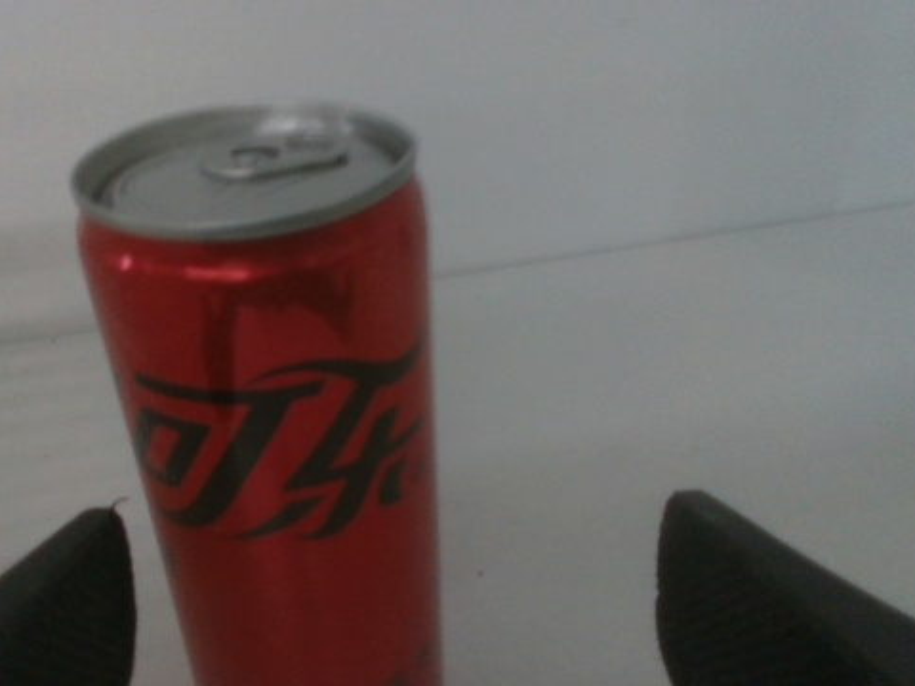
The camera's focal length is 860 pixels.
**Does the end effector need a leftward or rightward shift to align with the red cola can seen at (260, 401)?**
left

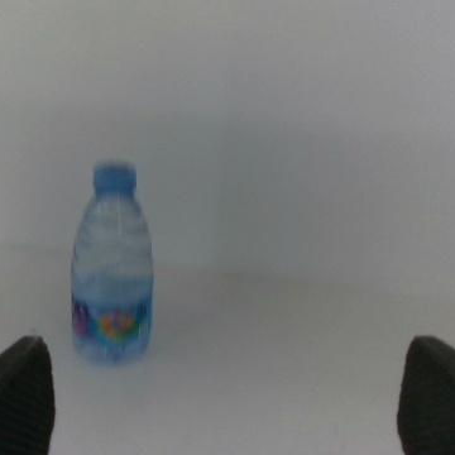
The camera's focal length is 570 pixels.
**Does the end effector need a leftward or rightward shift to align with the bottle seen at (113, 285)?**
left

